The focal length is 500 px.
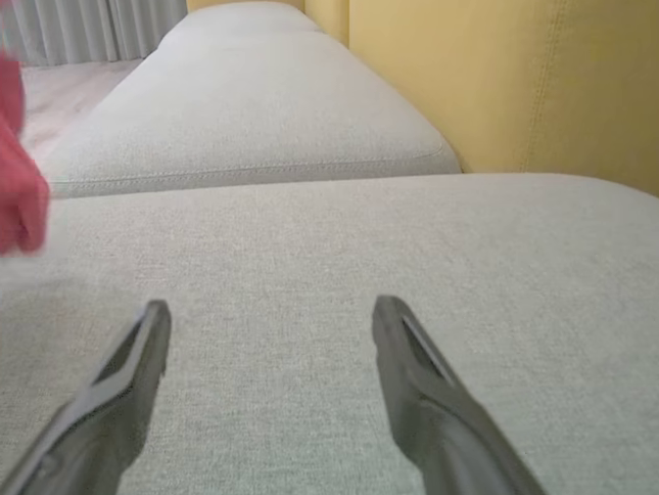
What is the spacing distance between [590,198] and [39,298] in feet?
1.357

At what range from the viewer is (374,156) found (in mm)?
623

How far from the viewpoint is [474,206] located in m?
0.400

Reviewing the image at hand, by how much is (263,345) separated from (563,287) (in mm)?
176

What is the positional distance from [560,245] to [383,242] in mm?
114

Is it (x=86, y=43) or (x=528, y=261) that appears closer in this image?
(x=528, y=261)

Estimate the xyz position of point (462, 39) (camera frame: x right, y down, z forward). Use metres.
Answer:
(0.171, -0.271, 0.696)

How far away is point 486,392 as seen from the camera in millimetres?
227

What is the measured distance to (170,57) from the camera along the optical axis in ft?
3.766

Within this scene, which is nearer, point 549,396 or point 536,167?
point 549,396

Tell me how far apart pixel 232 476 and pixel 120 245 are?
19.8cm

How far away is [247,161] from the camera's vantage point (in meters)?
0.601

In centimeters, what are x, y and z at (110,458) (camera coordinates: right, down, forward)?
(-3.3, 3.2, 7.1)

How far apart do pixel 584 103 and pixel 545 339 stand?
1.283 feet

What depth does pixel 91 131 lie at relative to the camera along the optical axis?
2.191ft

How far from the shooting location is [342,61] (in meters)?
1.040

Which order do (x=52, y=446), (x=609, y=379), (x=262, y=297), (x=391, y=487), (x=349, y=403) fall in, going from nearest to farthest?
(x=52, y=446)
(x=391, y=487)
(x=349, y=403)
(x=609, y=379)
(x=262, y=297)

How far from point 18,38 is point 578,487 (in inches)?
161.86

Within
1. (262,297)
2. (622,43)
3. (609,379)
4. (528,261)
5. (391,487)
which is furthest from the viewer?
(622,43)

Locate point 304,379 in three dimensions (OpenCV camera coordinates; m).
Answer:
(-0.011, 0.060, 0.226)

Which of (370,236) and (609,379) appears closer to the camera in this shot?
(609,379)

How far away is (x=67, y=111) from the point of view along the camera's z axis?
224.3 cm

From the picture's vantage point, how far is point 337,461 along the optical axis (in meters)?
0.192
